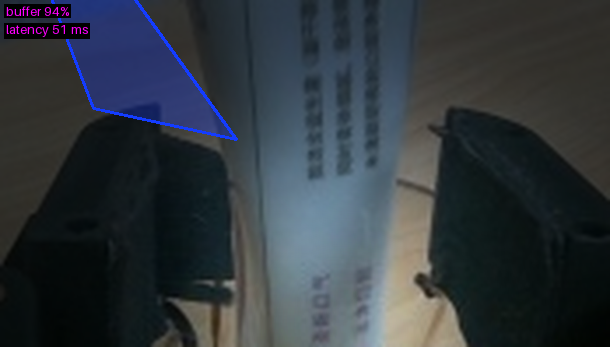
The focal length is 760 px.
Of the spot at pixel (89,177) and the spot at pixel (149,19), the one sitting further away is the spot at pixel (149,19).
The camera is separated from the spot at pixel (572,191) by 85 millimetres.
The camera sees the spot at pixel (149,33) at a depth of 352 millimetres.
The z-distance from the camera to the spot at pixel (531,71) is 367 millimetres.
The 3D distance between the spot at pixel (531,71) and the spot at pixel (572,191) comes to 296 millimetres.
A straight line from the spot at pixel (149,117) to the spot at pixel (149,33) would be 265 millimetres long.
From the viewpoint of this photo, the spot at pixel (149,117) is 99 millimetres away.
